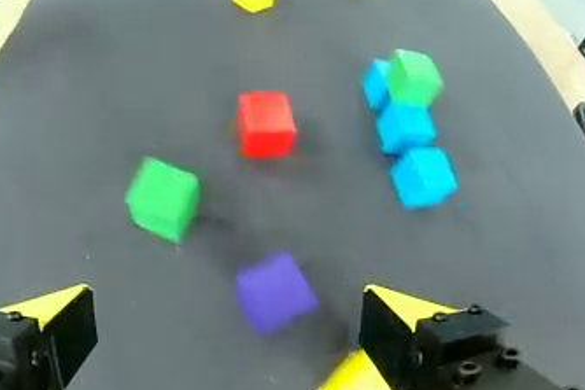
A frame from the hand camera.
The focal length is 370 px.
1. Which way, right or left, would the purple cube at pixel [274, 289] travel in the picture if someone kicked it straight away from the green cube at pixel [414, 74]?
Left
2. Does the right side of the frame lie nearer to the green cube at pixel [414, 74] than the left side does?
Yes
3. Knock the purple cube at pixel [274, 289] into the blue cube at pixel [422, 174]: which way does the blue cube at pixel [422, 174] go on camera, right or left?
Right
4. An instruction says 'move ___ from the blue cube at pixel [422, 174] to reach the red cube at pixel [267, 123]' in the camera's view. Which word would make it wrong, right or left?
Right
